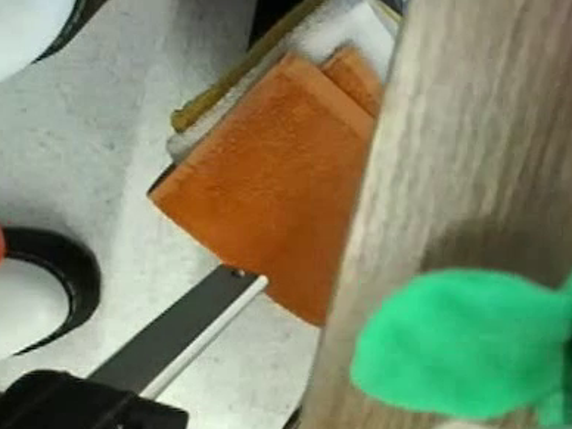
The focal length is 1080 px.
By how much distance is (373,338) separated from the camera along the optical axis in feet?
0.543

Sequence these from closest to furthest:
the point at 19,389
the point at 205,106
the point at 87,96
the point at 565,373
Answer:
the point at 565,373
the point at 19,389
the point at 205,106
the point at 87,96

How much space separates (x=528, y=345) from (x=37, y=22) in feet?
1.443

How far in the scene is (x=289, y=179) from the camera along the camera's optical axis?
0.737m

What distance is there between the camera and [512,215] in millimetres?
163

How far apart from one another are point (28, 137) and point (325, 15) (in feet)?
1.000

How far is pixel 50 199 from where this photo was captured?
917 mm

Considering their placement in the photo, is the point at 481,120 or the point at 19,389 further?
the point at 19,389

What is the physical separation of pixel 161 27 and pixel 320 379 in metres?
0.700

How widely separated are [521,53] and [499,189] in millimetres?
21

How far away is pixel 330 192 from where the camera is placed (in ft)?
2.401

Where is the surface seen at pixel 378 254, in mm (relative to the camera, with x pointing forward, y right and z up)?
(170, 15, -6)

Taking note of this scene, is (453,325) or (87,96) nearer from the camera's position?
(453,325)

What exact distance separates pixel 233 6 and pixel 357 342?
68.3 centimetres

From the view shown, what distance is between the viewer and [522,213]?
0.162 m

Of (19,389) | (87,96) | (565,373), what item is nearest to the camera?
(565,373)

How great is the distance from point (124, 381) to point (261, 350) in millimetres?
622

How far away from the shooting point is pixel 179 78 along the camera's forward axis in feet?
2.826

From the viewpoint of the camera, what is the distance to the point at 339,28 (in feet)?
2.350

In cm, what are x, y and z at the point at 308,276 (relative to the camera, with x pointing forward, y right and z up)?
(75.4, 1.7, -4.3)

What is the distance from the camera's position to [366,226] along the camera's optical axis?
0.169 meters

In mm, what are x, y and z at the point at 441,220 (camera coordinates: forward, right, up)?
(166, 24, -1)
